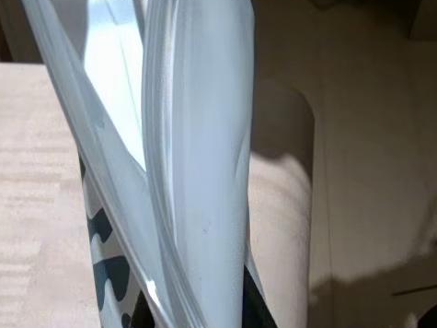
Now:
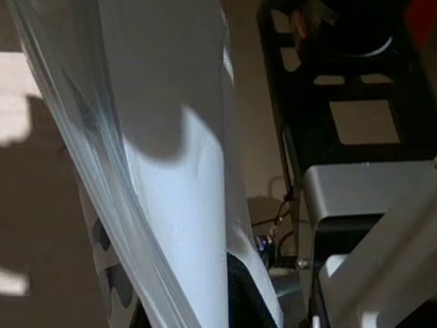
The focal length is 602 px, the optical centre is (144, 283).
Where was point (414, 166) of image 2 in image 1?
out of view
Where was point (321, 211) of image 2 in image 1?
out of view
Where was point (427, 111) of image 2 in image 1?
out of view
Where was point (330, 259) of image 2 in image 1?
out of view
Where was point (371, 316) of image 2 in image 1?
out of view
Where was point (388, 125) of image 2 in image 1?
out of view
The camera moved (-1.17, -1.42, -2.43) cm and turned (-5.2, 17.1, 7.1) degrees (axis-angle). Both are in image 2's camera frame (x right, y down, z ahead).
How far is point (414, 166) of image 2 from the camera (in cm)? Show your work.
Match in image 1: out of view, so can't triangulate
Depth ≈ 51.5 cm
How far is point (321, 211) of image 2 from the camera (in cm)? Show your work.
Match in image 1: out of view, so can't triangulate
Depth ≈ 49.1 cm
